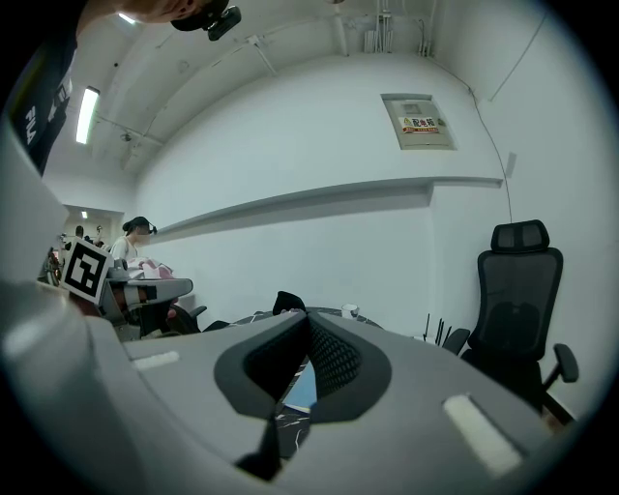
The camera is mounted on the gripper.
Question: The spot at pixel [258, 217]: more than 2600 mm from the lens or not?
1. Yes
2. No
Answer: 2. No

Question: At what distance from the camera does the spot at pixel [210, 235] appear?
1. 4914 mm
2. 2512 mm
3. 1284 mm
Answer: 3. 1284 mm

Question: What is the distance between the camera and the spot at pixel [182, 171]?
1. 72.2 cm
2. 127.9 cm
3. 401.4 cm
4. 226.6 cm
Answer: 2. 127.9 cm

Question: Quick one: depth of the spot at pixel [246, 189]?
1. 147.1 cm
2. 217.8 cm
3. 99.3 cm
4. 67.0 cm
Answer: 3. 99.3 cm

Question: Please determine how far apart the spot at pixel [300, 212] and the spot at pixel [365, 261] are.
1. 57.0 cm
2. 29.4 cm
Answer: 1. 57.0 cm

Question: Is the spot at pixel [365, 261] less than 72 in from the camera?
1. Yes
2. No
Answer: 1. Yes

